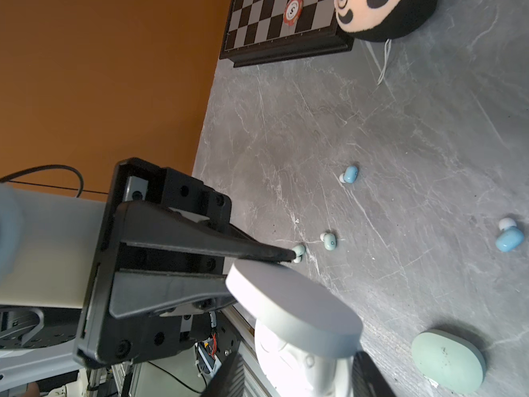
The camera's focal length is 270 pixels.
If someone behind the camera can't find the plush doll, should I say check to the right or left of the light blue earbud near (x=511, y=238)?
left

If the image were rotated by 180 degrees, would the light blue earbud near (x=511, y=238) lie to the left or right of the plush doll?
left

